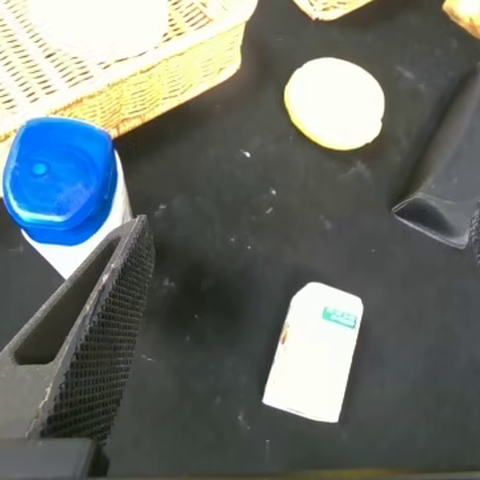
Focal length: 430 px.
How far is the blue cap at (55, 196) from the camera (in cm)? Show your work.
Actual size ≈ 4.4 cm
Endpoints: (44, 241), (74, 120)
Apparent size = √((74 − 44)² + (241 − 120)²) = 125 px
Distance = focal length × actual size ÷ apparent size = 430 × 4.4 ÷ 125 = 15.1 cm
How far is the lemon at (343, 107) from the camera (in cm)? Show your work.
Actual size ≈ 8.1 cm
Endpoints: (289, 80), (381, 126)
Apparent size = √((381 − 289)² + (126 − 80)²) = 103 px
Distance = focal length × actual size ÷ apparent size = 430 × 8.1 ÷ 103 = 33.8 cm
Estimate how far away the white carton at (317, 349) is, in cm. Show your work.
Actual size ≈ 7.9 cm
Endpoints: (298, 414), (335, 290)
Apparent size = √((335 − 298)² + (414 − 290)²) = 129 px
Distance = focal length × actual size ÷ apparent size = 430 × 7.9 ÷ 129 = 26.3 cm
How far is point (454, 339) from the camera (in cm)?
33.1
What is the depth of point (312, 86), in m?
0.328
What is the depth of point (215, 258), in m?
0.311
